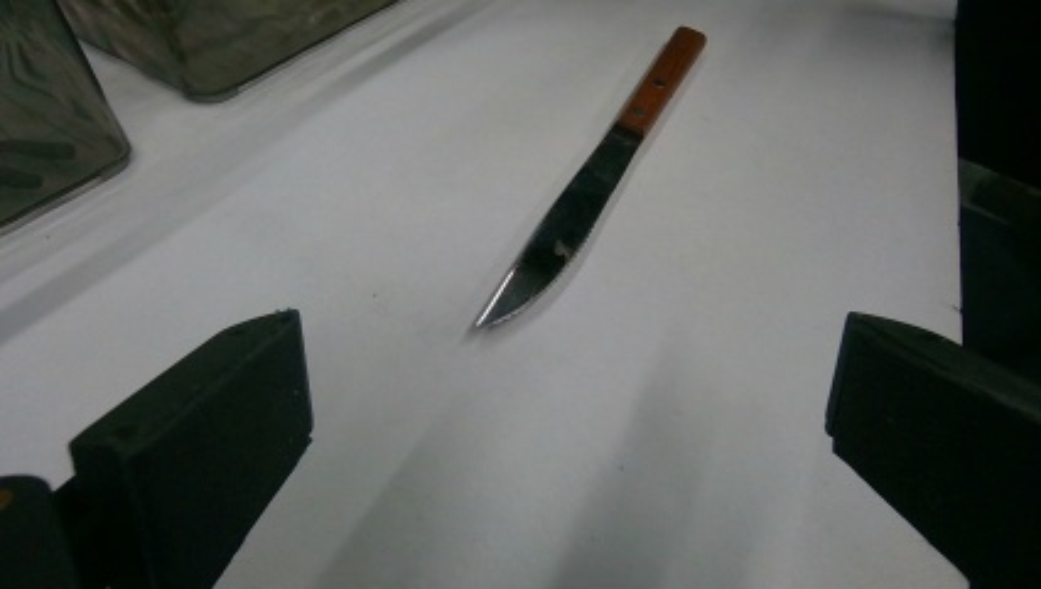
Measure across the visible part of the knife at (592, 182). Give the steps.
Actual size ≈ 1.4 cm
Endpoints: (578, 172), (610, 195)
Size in the image = √((610 - 578)² + (195 - 172)²) = 39 px
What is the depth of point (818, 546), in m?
0.127
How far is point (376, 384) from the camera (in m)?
0.136
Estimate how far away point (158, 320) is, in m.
0.138
